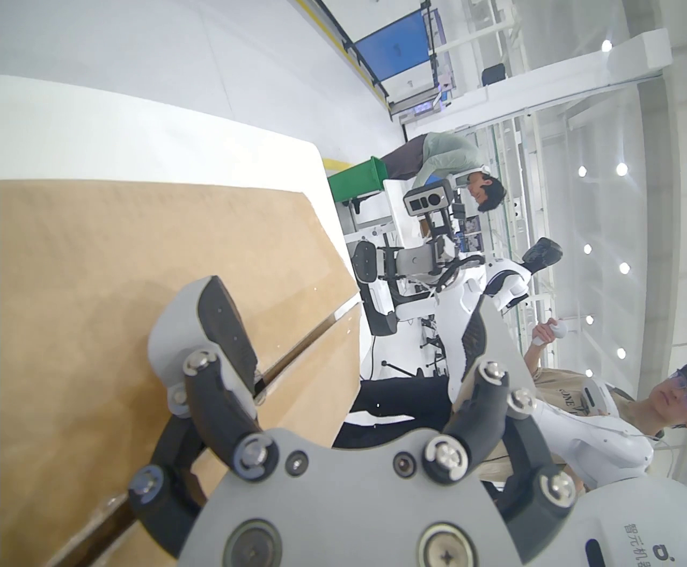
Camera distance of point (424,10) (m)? 2.764 m
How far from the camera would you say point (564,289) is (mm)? 5172 mm
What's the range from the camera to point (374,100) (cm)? 400.3 cm
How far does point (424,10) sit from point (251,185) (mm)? 3966 mm
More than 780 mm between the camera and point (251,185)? no
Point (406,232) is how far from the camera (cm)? 175.5 cm
